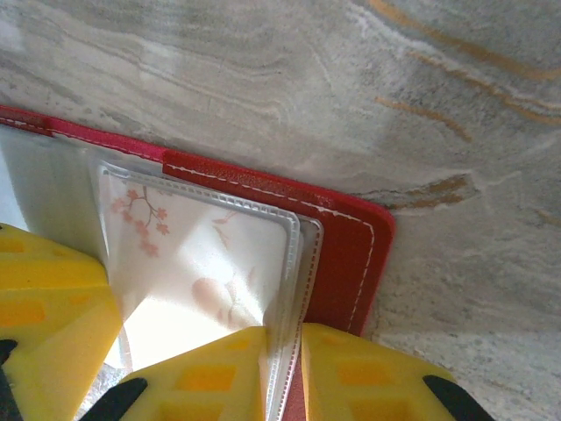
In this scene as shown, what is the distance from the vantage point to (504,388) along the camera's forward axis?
8.0 cm

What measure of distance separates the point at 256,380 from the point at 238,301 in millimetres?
29

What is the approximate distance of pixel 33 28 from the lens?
89 mm

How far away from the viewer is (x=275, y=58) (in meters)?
0.068

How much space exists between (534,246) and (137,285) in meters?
0.103

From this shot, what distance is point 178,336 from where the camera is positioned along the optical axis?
0.356ft

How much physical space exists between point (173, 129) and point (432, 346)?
0.272 feet

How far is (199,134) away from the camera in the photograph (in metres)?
0.083

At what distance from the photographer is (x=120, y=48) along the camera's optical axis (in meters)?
0.082

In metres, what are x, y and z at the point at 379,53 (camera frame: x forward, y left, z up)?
(0.061, -0.017, 0.028)

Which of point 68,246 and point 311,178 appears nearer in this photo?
point 311,178

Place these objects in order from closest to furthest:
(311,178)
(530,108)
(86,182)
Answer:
(530,108) < (311,178) < (86,182)

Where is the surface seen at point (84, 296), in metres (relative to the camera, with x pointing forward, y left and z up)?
(0.098, 0.057, -0.025)

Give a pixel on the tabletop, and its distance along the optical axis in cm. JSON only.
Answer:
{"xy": [421, 114], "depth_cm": 6.2}

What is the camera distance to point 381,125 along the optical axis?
0.066 metres

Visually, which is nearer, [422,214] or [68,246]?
[422,214]

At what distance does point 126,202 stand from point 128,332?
0.051 m

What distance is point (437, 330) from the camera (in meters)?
0.080
